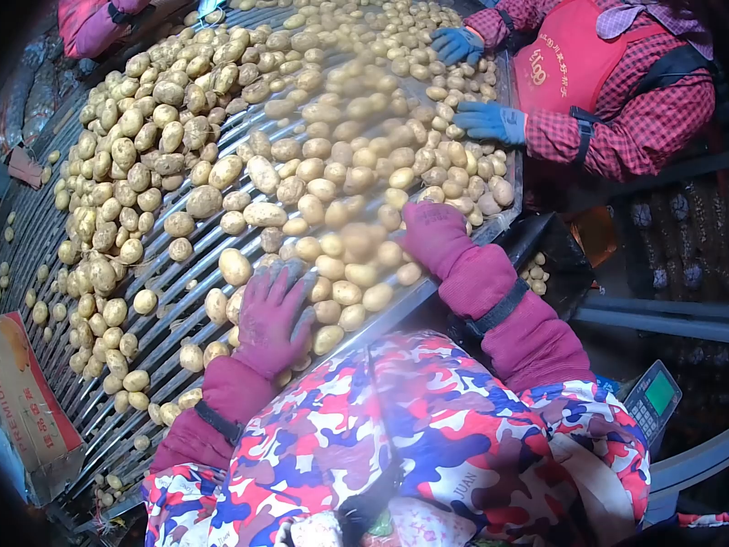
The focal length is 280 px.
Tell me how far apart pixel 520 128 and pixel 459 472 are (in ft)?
1.89

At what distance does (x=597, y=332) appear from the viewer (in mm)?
867

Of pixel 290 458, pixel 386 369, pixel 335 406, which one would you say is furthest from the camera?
pixel 386 369

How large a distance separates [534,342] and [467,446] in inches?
8.72

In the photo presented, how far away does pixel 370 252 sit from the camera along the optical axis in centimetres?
44.4

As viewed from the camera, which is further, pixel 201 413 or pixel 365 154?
pixel 365 154

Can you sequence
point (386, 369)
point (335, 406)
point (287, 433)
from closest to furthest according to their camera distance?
point (287, 433) → point (335, 406) → point (386, 369)

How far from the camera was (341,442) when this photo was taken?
177 millimetres

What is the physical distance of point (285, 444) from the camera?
0.18 meters

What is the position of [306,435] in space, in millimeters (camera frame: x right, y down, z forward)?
(-46, 123, 185)

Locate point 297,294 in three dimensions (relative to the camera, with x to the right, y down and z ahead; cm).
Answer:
(-9.0, 2.9, 37.1)

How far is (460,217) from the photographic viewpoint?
1.242 feet

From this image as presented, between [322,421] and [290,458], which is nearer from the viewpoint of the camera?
[290,458]

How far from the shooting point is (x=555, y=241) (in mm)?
693

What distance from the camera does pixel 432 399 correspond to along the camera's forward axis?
0.581ft

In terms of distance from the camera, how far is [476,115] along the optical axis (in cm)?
47.3

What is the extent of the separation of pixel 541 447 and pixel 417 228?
1.044 ft

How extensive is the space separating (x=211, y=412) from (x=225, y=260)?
0.22m

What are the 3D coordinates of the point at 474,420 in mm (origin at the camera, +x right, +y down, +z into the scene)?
(68, 93, 149)

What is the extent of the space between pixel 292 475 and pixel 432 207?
36.7 cm

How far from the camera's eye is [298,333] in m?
0.37

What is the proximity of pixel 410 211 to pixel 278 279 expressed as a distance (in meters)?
0.21

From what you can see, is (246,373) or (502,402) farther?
(246,373)
